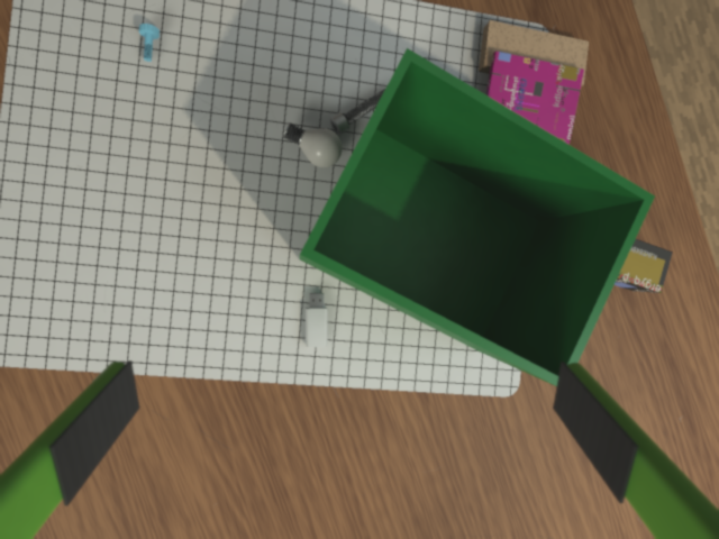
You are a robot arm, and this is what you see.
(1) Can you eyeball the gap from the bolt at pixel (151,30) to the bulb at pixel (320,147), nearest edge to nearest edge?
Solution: 11.6 cm
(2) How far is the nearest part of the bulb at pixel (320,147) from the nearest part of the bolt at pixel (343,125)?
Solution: 0.5 cm
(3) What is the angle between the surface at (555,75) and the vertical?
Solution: 81 deg
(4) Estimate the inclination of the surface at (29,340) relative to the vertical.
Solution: 90 deg
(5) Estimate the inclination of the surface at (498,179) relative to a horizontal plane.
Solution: 90 deg
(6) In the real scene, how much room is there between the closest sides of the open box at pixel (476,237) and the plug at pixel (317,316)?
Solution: 1.5 cm
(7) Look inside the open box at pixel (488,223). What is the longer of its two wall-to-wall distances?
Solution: 16.5 cm
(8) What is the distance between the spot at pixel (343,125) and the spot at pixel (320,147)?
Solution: 3.3 cm
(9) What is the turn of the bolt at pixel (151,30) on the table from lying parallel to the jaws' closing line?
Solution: 87 deg
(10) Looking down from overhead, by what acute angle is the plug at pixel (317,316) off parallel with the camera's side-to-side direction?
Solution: 90 deg
